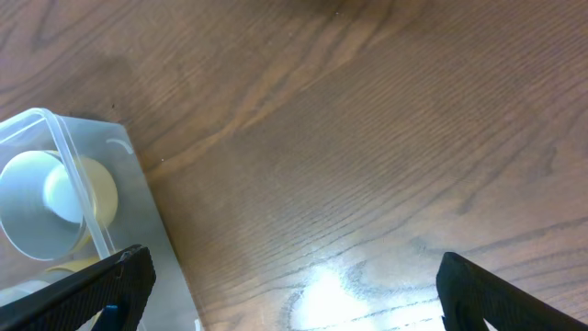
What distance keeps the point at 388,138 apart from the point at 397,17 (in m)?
0.111

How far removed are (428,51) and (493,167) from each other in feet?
0.398

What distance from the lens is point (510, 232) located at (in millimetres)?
269

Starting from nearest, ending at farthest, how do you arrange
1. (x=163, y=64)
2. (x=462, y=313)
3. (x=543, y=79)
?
(x=462, y=313) → (x=543, y=79) → (x=163, y=64)

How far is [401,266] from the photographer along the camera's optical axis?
29.6 cm

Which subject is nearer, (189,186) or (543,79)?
(543,79)

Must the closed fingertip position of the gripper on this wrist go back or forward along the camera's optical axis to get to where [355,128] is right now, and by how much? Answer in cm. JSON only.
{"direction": "forward", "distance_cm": 19.9}

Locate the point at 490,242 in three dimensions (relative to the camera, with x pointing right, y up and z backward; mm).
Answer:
(184, -72, -273)

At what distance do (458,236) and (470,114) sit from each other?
11.4 centimetres

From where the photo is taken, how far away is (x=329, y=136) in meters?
0.301

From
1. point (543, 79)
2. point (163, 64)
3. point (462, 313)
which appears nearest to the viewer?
point (462, 313)

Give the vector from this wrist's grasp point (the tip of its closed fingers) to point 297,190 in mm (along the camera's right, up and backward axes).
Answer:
(6, 7, -220)

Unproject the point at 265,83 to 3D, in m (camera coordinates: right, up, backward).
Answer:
(-0.027, 0.085, -0.312)

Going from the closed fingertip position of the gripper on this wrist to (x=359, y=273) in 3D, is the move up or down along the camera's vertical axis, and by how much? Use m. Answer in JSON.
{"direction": "down", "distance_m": 0.078}

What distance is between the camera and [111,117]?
0.363m

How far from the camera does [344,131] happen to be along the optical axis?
0.973ft

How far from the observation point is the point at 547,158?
0.256 meters

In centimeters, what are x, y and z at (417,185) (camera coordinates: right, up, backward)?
(12.1, -2.0, -28.5)

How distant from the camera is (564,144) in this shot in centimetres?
25.2

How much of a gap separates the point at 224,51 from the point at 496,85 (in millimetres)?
264

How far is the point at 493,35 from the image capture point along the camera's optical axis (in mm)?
257

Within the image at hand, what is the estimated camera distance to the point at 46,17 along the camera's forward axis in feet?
1.222

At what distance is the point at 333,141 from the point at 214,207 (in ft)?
0.507

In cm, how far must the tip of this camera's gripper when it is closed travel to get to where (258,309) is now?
28.0

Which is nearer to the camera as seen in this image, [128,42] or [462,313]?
[462,313]

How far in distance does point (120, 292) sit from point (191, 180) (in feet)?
0.890
